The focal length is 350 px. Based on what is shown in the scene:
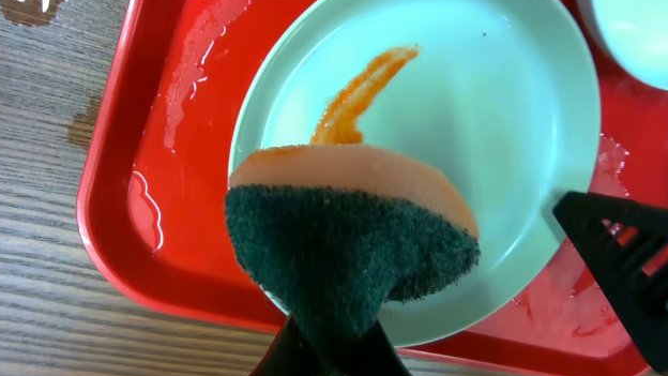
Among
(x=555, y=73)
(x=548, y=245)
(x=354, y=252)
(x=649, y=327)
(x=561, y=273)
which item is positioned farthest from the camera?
(x=561, y=273)

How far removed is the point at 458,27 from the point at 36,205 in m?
0.20

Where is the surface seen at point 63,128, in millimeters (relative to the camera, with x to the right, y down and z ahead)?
(-108, -24, 138)

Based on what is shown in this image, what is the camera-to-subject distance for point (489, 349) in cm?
23.1

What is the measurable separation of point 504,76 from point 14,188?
0.726 ft

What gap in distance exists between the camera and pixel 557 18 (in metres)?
0.15

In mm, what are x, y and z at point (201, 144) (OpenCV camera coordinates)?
(-58, -19, 152)

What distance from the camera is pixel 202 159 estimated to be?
0.504 feet

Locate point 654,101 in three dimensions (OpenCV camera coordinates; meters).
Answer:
(0.193, -0.052, 0.206)

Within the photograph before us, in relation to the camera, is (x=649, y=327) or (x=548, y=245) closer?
(x=649, y=327)

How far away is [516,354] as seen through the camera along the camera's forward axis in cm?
24.0

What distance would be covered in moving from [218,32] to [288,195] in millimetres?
103

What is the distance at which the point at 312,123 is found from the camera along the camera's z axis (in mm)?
156

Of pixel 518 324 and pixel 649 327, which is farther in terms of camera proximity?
pixel 518 324

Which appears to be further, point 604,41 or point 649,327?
point 604,41

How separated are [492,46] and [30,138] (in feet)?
0.66

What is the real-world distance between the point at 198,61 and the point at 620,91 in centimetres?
22.8

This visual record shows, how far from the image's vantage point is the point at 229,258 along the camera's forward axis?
171mm

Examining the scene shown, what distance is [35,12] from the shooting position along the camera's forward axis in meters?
0.12

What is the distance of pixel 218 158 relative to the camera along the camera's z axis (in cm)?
15.5

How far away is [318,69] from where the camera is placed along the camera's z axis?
0.15 m

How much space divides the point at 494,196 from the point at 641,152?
113mm

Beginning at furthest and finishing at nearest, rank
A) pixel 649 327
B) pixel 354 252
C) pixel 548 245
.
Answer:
pixel 548 245 → pixel 649 327 → pixel 354 252
